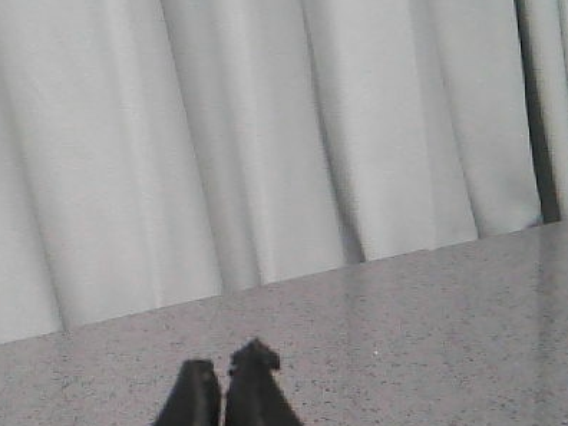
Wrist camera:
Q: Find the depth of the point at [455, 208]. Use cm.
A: About 76.4 centimeters from the camera.
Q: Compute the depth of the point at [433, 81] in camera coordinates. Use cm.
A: 72.7 centimeters.
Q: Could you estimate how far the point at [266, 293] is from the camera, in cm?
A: Estimated at 68.2 centimeters.
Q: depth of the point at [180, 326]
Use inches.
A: 24.5 inches from the camera.
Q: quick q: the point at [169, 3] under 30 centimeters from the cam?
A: No
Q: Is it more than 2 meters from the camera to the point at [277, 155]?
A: No
